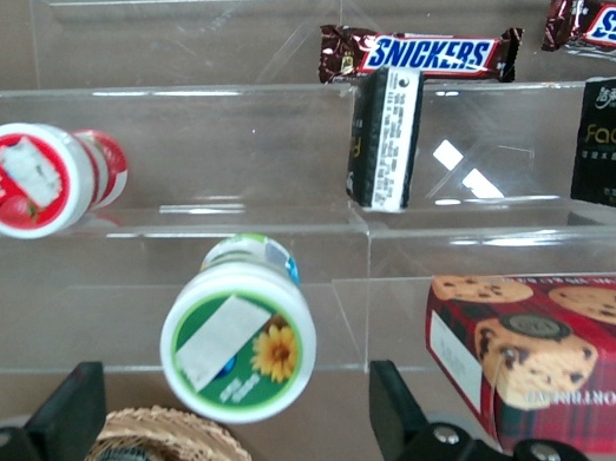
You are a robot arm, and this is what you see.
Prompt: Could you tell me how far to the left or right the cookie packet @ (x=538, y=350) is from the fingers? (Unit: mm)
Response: 104 mm to the right

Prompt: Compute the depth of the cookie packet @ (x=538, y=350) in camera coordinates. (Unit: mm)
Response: 157 mm

